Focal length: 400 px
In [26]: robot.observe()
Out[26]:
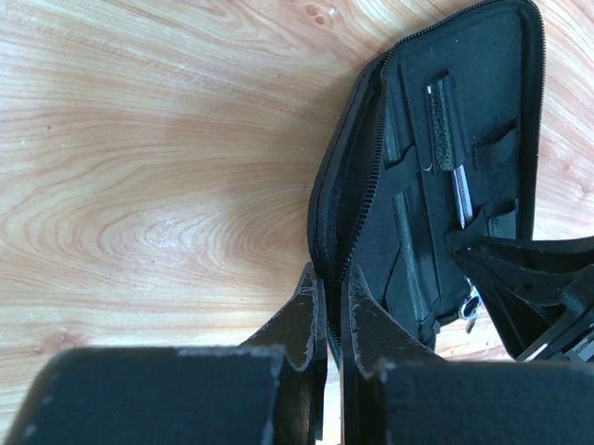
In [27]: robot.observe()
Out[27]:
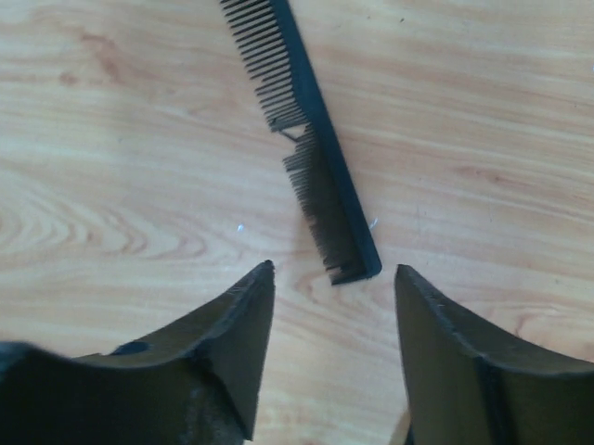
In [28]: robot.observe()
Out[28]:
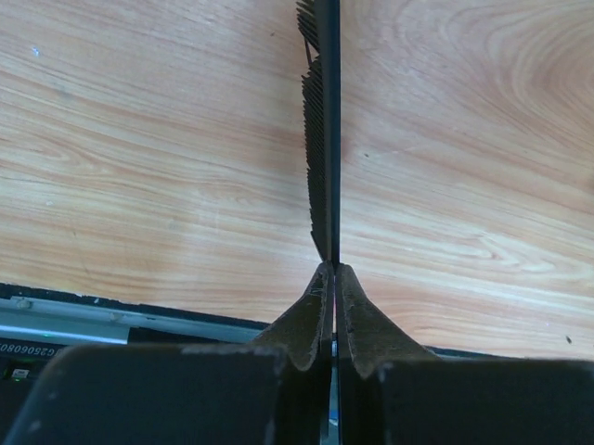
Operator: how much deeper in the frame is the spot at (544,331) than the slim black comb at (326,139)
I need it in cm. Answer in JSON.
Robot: {"value_cm": 8.6}
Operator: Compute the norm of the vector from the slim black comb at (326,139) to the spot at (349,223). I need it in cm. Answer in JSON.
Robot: {"value_cm": 4.5}
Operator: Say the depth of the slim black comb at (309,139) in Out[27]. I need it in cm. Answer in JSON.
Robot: {"value_cm": 18.7}
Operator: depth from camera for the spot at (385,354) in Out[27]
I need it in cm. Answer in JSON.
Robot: {"value_cm": 20.4}
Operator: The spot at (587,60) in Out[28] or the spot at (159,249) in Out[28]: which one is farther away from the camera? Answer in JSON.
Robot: {"value": "spot at (159,249) in Out[28]"}
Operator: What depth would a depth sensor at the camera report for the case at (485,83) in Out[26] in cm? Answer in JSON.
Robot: {"value_cm": 22.3}
